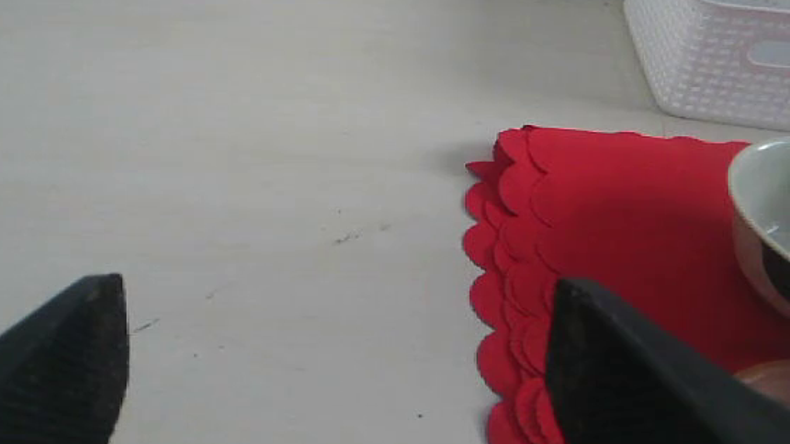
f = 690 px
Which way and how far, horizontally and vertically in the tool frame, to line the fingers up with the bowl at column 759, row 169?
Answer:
right 195 mm; down 55 mm
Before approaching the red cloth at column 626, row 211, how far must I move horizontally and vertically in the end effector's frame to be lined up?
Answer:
right 143 mm; down 84 mm
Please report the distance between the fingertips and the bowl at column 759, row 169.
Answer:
285 mm
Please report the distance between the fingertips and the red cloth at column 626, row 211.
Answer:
272 mm
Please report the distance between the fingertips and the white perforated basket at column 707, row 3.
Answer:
368 mm
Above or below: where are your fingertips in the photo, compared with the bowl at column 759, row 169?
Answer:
below
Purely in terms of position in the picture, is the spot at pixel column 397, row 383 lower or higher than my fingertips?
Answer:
lower
